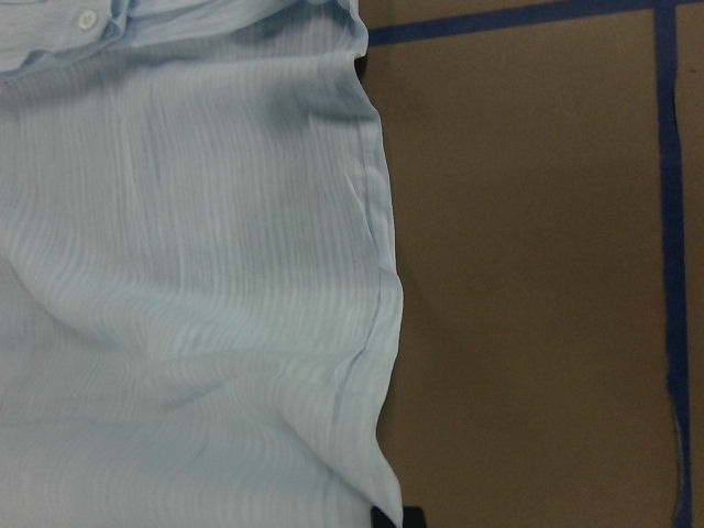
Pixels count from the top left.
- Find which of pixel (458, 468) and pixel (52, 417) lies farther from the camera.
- Pixel (52, 417)
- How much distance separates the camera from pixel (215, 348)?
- Around 0.299 m
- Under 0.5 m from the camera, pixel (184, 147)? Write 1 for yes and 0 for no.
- 1
